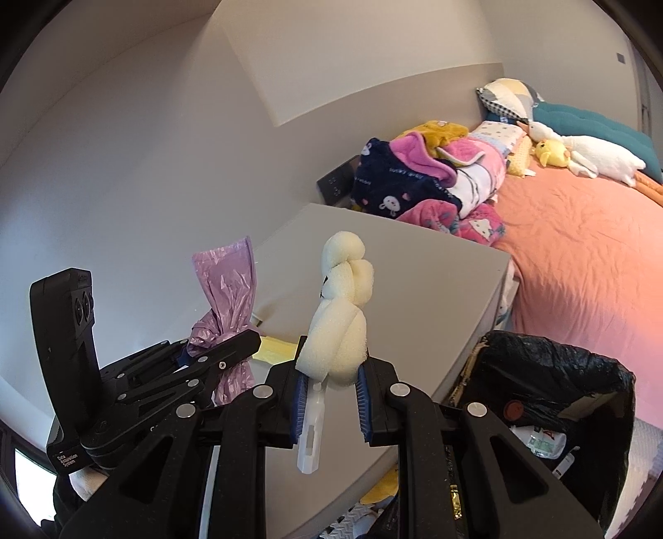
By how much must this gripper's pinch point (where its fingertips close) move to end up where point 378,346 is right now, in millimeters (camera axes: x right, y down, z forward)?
(54, 45, 167)

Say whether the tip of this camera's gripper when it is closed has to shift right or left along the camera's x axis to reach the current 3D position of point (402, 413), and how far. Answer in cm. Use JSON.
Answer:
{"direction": "right", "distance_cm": 2.1}

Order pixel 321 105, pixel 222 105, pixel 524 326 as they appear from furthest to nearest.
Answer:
pixel 524 326, pixel 321 105, pixel 222 105

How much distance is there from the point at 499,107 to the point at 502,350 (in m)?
1.573

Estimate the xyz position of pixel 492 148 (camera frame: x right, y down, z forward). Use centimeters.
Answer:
(58.9, -48.1, 70.8)

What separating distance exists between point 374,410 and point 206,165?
53.6 centimetres

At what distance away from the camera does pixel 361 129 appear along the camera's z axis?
25.94 inches

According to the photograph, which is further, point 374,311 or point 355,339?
point 374,311

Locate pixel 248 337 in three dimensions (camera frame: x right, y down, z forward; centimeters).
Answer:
(-5.9, 4.0, 16.7)

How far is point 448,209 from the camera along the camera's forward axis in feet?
1.582

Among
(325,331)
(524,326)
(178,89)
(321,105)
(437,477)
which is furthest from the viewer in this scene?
(524,326)

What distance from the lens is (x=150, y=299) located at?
446mm

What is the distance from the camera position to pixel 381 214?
1.950 ft

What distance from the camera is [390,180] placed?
56.1cm

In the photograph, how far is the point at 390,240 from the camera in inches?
16.47

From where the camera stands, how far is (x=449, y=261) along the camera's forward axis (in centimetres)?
34.0

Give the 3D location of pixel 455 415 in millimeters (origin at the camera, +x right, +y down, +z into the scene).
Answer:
(40, 44, 66)

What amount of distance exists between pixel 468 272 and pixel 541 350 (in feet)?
0.599

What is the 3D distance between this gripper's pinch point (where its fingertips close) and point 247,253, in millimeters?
122

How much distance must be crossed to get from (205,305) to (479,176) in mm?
822

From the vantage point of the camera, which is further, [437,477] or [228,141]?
[228,141]

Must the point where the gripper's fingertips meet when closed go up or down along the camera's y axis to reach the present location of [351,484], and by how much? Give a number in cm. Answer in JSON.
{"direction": "down", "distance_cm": 16.8}

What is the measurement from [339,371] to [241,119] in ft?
1.820

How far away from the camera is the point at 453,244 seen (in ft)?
1.173

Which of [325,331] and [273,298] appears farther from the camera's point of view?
[273,298]

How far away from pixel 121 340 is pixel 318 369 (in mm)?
581

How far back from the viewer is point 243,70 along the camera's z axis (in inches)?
15.52
